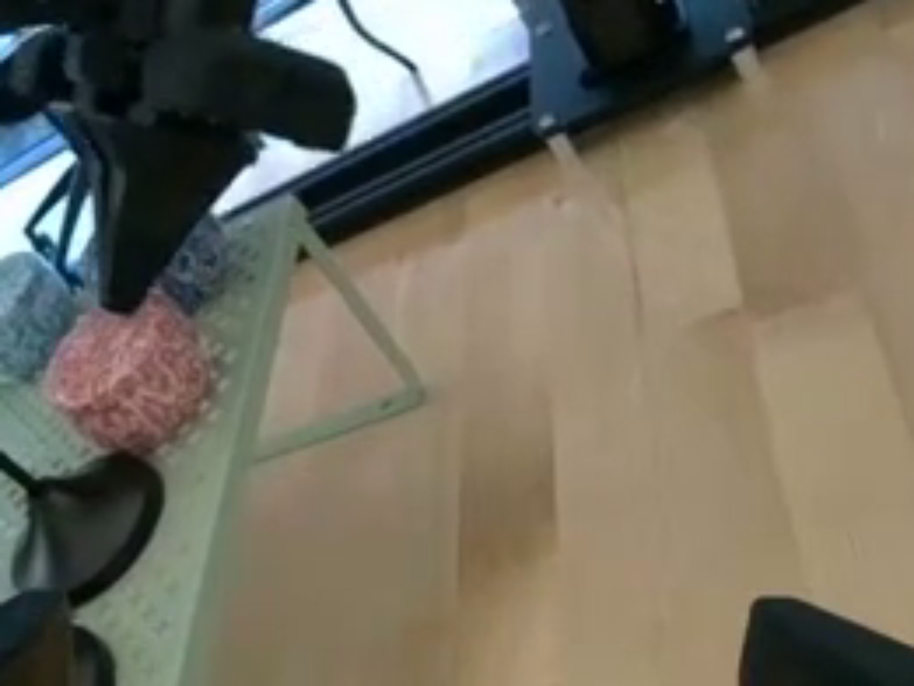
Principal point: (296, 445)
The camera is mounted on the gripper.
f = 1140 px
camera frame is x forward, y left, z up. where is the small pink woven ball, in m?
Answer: (0.422, 0.063, 0.026)
